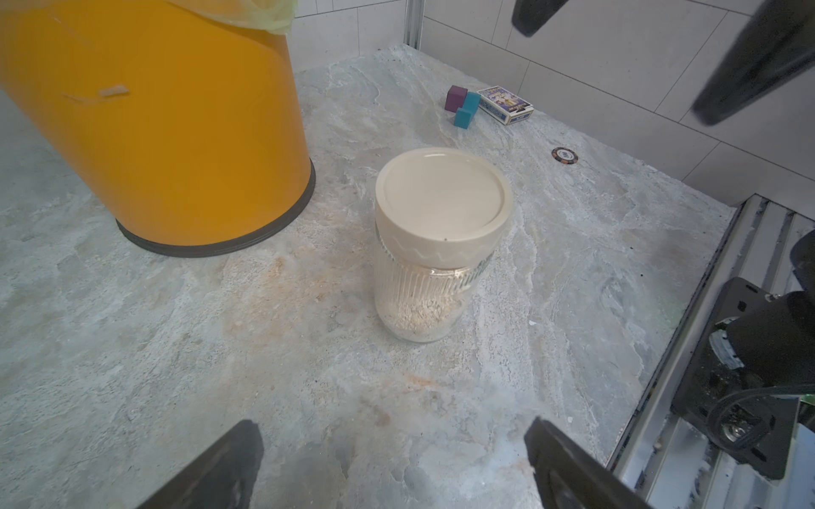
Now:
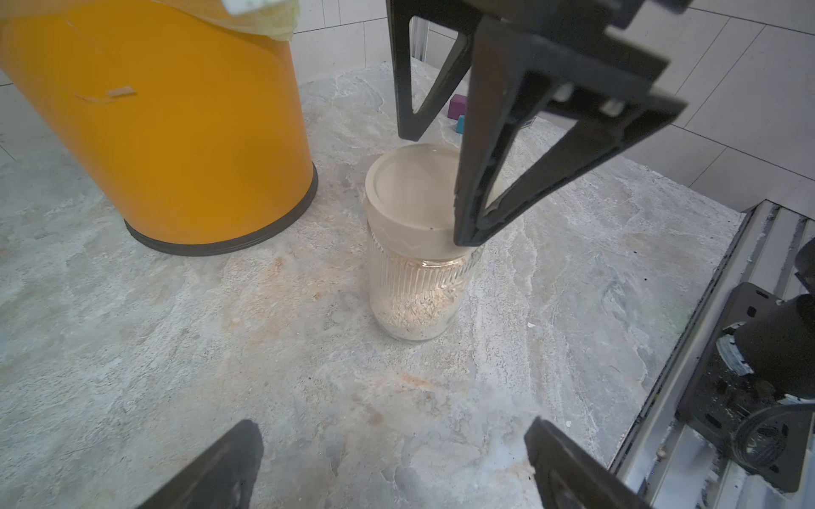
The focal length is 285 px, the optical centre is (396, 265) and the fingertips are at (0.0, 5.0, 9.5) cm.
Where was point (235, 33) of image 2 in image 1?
[232, 28]
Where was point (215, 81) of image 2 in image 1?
[212, 79]
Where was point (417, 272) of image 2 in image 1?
[426, 279]
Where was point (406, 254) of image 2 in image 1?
[417, 263]
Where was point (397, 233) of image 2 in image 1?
[409, 243]
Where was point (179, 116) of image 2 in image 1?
[175, 116]
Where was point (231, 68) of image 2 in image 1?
[228, 65]
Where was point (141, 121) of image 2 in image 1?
[135, 121]
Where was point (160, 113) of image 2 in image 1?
[155, 113]
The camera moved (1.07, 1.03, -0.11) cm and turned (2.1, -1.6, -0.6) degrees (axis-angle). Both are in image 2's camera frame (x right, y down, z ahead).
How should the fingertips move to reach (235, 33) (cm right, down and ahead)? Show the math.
Match in image 1: (232, 28)
Lens distortion: small
With the camera's turn undone = (232, 28) rotated by (-2.1, 1.6, 0.6) degrees = (249, 47)
Disparity in x = 249 - 235 = 14 px
Pixels from centre = 249 - 396 = -147 px
Depth = (focal length * move right - pixels from centre * move ahead) / disparity = (285 * 1.07 - (-147) * (-0.11)) / 14 = (304.95 - 16.17) / 14 = 288.78 / 14 = 20.6 cm
Right of the camera ~ -11.6 cm
Down from the camera ~ -15.8 cm
From the fingertips = (right, down, depth) - fingertips = (-11.6, -15.8, 20.6) - (0.0, 5.0, 9.5) = (-11.6, -20.8, 11.1) cm
Would closing now pinch that exact spot? no
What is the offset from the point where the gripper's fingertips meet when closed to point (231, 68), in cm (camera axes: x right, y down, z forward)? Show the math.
Match in image 1: (228, 65)
Lens distortion: small, but non-square pixels can throw off triangulation
Estimated depth ~ 21.9 cm
Right of the camera ~ -12.7 cm
Down from the camera ~ -14.2 cm
From the fingertips = (right, down, depth) - fingertips = (-12.7, -14.2, 21.9) - (0.0, 5.0, 9.5) = (-12.7, -19.2, 12.4) cm
Would closing now pinch that exact spot? no
